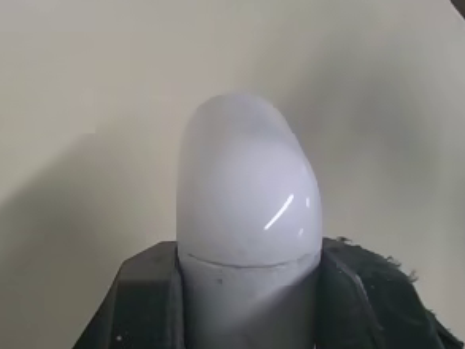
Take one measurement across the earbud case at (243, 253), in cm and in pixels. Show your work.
Actual size ~ 1.9 cm
Edge pixels: (178, 253), (321, 253)
Apparent size = 321 - 178 = 143 px
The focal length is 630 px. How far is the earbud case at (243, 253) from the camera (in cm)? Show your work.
Distance = focal length * actual size / apparent size = 630 * 1.9 / 143 = 8.4 cm
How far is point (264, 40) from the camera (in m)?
0.285
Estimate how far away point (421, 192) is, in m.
0.310
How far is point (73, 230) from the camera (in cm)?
15.1
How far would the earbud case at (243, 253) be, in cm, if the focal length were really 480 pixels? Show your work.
Distance = focal length * actual size / apparent size = 480 * 1.9 / 143 = 6.4 cm
